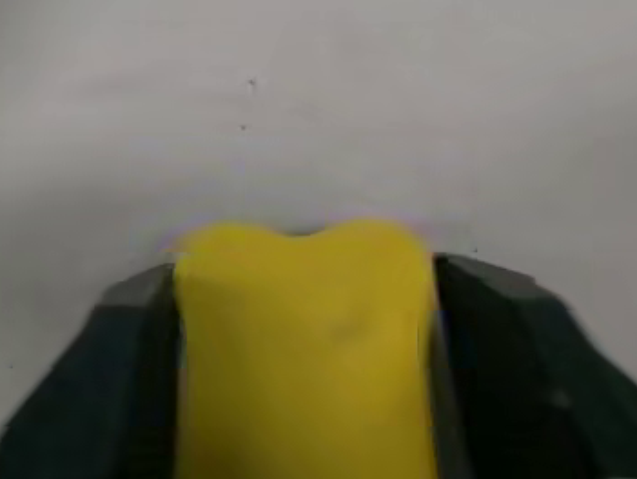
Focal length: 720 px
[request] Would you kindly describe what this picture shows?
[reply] A blurry close-up shows a plain yellow object between two dark gripper fingers, in front of a pale grey surface with a few tiny dark specks.
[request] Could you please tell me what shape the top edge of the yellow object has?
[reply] Two rounded bumps with a dip between
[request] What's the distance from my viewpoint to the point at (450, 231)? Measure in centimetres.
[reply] Roughly 11.5 centimetres
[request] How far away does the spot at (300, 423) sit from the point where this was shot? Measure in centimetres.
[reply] Roughly 8.8 centimetres
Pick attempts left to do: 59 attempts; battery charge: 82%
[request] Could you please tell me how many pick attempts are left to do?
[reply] 59 attempts
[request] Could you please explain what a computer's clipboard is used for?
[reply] It temporarily holds copied or cut content so that it can be pasted elsewhere.
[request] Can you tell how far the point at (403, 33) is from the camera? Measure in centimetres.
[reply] Roughly 13.0 centimetres
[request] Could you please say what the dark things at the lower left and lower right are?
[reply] The gripper's fingers
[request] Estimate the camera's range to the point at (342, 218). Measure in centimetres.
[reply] Roughly 11.4 centimetres
